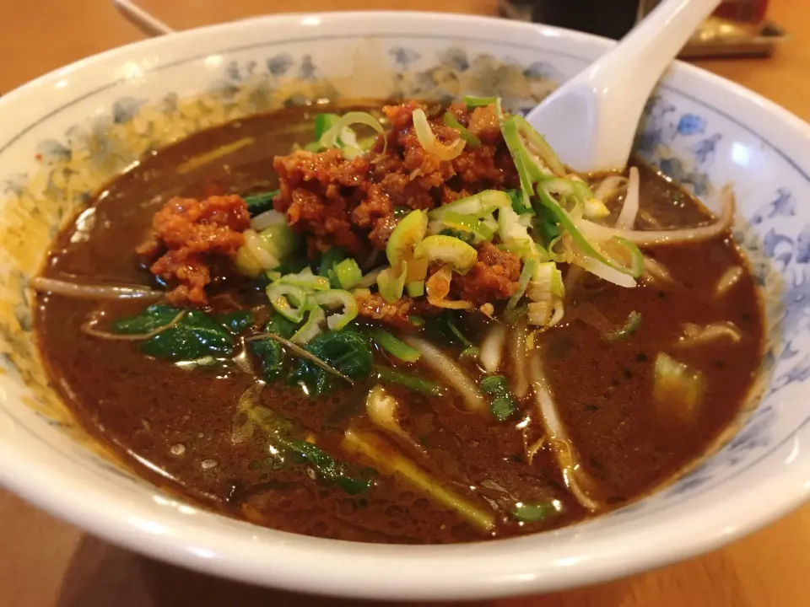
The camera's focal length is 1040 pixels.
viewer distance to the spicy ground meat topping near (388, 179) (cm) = 28.0
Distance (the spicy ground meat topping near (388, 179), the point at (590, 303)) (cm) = 6.5
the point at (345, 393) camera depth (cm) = 25.8
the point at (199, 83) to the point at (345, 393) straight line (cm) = 14.0
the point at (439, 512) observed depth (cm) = 23.1
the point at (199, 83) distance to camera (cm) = 34.5
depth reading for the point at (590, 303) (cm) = 28.5
